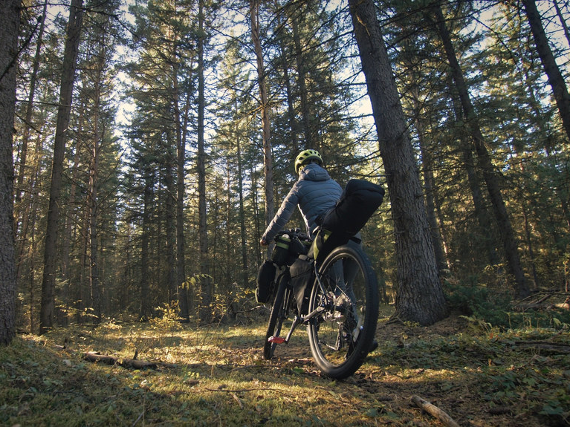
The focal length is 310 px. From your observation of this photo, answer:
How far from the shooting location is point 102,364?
292 centimetres

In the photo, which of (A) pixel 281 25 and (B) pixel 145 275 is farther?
(B) pixel 145 275

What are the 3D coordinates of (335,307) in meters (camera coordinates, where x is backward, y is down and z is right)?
(-2.91, 0.87, 0.44)

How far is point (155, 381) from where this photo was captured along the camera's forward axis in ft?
8.18

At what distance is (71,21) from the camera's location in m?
8.12

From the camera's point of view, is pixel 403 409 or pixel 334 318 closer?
pixel 403 409

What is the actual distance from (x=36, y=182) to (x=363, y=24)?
15.8 metres

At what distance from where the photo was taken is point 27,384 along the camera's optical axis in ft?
6.25

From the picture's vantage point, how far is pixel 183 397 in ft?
7.09

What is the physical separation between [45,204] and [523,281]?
14229 millimetres

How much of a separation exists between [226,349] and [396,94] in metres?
5.57

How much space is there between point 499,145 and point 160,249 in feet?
56.2

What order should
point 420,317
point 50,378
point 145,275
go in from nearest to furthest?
point 50,378 < point 420,317 < point 145,275

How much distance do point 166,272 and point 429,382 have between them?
16.1 metres

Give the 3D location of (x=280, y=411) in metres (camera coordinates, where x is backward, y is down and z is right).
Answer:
(-2.11, 1.34, -0.04)

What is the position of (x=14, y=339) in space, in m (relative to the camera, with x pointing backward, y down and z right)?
(-2.74, 1.25, -2.67)

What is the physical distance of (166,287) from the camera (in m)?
17.0

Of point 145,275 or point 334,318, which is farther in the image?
point 145,275

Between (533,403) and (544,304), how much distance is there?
16.8ft

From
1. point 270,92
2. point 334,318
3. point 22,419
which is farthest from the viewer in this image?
point 270,92

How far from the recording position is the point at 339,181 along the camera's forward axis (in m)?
10.4

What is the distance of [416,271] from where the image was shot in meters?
5.79

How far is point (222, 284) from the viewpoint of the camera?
69.6ft
